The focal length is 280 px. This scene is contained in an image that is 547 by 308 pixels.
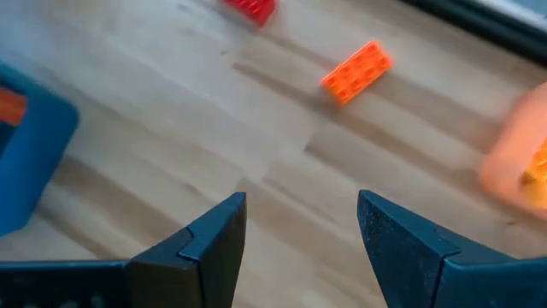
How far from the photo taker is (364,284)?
0.950 ft

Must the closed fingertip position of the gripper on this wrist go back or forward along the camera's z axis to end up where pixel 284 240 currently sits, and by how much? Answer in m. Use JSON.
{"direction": "forward", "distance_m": 0.190}

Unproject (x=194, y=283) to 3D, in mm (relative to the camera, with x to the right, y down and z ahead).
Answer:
(-17, 26, 56)

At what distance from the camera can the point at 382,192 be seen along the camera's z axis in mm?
290

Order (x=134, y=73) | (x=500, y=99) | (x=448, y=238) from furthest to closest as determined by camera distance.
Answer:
(x=134, y=73) > (x=500, y=99) > (x=448, y=238)

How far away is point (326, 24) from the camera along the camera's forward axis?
29.9 centimetres

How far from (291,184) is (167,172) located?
143 mm

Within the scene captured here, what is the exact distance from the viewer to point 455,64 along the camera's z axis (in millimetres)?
284

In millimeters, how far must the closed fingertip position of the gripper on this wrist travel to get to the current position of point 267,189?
195

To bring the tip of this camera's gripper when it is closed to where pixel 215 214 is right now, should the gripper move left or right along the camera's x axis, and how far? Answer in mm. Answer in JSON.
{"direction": "left", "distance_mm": 30}

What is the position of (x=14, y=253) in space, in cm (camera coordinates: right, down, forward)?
(-32.1, 12.1, 33.4)

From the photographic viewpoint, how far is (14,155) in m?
0.269

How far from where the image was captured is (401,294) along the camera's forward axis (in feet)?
0.249

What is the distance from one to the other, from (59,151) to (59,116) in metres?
0.049

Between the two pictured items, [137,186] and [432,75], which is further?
[137,186]

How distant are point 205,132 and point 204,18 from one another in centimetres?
13.0

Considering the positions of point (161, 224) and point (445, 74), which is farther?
point (161, 224)

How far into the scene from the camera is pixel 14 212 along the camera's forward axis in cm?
30.5

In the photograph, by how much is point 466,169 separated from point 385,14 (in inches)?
7.19

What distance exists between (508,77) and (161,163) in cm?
38.0

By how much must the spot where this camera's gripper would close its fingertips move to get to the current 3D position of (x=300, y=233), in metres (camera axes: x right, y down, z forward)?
(0.013, 0.066, 0.189)

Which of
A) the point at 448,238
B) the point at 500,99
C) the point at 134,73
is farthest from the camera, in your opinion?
the point at 134,73

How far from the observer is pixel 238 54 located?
30.9 cm

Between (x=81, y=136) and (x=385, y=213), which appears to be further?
(x=81, y=136)

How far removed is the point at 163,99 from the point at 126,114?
4.9 centimetres

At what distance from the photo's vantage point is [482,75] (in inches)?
11.05

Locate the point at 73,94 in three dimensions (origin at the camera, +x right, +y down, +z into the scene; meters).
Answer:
(-0.248, -0.072, 0.330)
